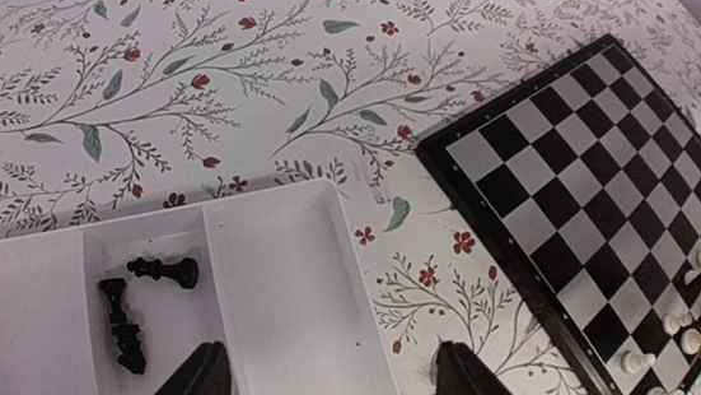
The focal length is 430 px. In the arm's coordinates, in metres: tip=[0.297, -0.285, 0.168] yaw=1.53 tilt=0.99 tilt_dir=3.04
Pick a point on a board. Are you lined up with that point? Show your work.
Board: pixel (580, 175)
Where the gripper would land if lowered vertically: (307, 374)
Gap right in the picture ≈ 0.205 m
Gap up in the picture ≈ 0.128 m
Picture right, in the arm's axes = (cos(yaw), sin(yaw)) = (cos(1.53), sin(1.53)) = (0.041, 0.999)
Picture up, in the arm's axes = (-sin(yaw), cos(yaw)) = (-0.999, 0.041)
Move = gap right × picture right + gap up × picture up = 0.205 × (0.041, 0.999) + 0.128 × (-0.999, 0.041) = (-0.119, 0.210) m
Goal = tip + move = (0.297, -0.285) + (-0.119, 0.210) = (0.178, -0.075) m
Length of the move = √((-0.119)² + 0.210²) = 0.241 m
Lined up (within 0.02 m)? 0.241 ≥ 0.02, so no
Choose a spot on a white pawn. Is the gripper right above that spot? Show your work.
White pawn: pixel (634, 361)
Where the gripper would land if lowered vertically: (307, 374)
Gap right in the picture ≈ 0.215 m
Gap up in the picture ≈ -0.016 m, after correcting for the viewing angle (in raw pixels, the point is above the landing spot)
Picture right, in the arm's axes = (cos(yaw), sin(yaw)) = (cos(1.53), sin(1.53)) = (0.041, 0.999)
Picture up, in the arm's axes = (-sin(yaw), cos(yaw)) = (-0.999, 0.041)
Move = gap right × picture right + gap up × picture up = 0.215 × (0.041, 0.999) + (-0.016) × (-0.999, 0.041) = (0.025, 0.214) m
Goal = tip + move = (0.297, -0.285) + (0.025, 0.214) = (0.322, -0.071) m
Length of the move = √(0.025² + 0.214²) = 0.215 m
Lined up (within 0.02 m)? 0.215 ≥ 0.02, so no
